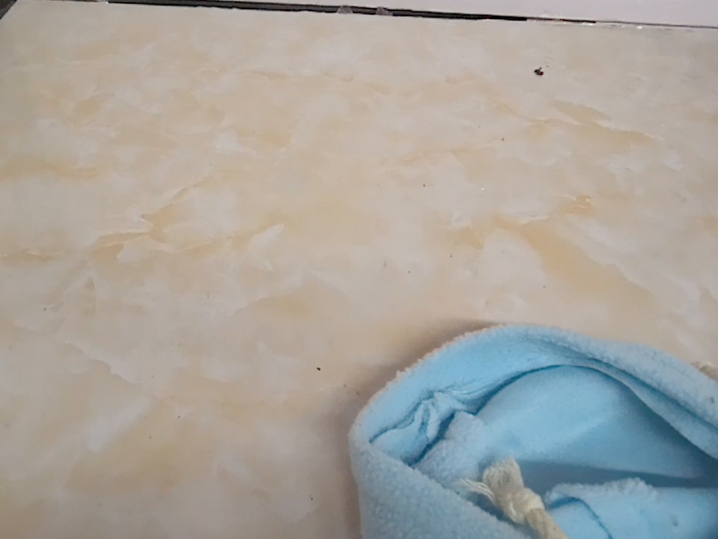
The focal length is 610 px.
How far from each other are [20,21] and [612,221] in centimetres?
35.4

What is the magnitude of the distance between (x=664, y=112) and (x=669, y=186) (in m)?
0.060

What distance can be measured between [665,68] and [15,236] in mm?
346

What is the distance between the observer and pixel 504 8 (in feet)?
1.422

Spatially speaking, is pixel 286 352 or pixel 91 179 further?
pixel 91 179

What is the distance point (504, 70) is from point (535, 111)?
0.039 meters

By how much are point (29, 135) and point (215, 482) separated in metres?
0.204

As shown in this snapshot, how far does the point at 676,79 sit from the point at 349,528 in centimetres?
30.1

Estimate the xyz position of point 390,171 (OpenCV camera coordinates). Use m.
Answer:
(0.012, -0.042, 0.292)

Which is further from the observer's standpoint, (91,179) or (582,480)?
(91,179)

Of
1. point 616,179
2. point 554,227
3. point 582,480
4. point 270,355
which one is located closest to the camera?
point 582,480

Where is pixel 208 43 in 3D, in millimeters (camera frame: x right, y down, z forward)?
(-92, -125, 360)

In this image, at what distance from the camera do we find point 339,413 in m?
0.203

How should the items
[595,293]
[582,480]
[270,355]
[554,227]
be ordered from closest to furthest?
[582,480]
[270,355]
[595,293]
[554,227]

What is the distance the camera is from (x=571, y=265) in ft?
0.853

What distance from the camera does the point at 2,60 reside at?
13.04 inches

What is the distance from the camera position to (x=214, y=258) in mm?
243

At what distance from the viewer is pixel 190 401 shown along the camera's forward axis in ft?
0.651

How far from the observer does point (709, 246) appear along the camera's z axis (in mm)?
275

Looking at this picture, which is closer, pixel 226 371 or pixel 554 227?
pixel 226 371

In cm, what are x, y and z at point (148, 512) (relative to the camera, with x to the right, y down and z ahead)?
(-6.3, 6.8, 17.2)

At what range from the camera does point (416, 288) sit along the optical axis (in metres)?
0.244

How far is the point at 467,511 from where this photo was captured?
0.155 metres
